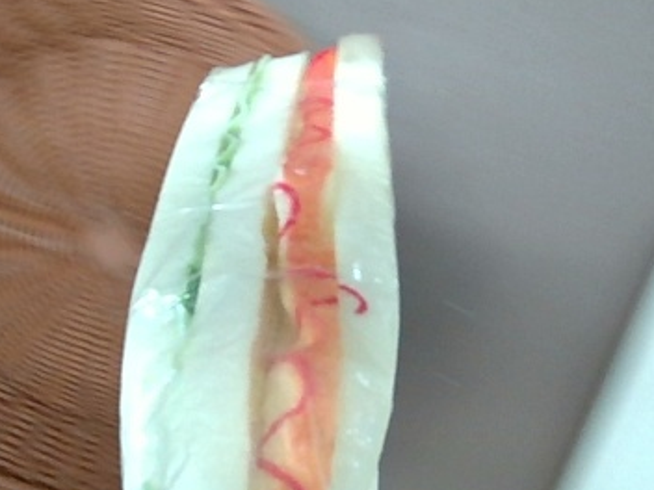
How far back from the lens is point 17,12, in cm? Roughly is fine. 35
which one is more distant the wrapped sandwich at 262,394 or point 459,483 point 459,483
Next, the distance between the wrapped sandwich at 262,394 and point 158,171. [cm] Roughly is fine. 29
